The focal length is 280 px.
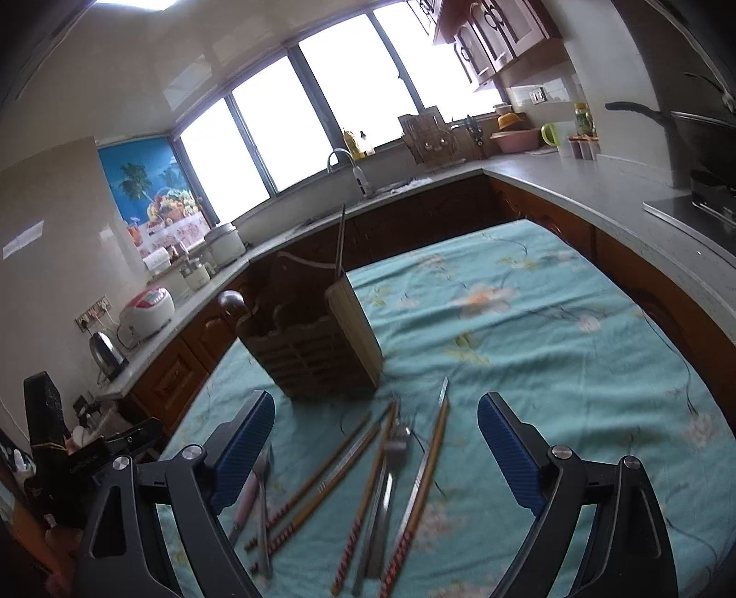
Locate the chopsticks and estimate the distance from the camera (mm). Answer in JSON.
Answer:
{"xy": [420, 483], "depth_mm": 215}

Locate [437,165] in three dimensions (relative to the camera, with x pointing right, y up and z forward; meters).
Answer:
(0.380, 0.902, 1.506)

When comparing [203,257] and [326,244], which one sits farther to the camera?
[203,257]

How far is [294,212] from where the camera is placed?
6.520 feet

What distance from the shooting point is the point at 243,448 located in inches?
3.03

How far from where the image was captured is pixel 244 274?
1.528 metres

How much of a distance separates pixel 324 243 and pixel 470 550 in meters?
1.493

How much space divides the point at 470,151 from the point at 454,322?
1533mm

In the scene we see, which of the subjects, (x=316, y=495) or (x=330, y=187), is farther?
(x=330, y=187)

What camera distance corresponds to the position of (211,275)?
1737 mm

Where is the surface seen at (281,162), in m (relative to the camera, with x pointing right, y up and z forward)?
(-0.733, 1.210, 1.927)

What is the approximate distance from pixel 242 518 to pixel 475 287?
1.519 feet

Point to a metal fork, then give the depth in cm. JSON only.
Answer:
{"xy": [387, 488], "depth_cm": 22.3}

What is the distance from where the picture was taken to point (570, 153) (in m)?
0.800

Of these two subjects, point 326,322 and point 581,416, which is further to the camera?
point 326,322

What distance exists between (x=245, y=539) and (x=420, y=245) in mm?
1423

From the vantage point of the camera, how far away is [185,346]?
3.433ft

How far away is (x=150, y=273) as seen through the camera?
1389 mm

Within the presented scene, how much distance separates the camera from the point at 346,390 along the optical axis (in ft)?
1.159
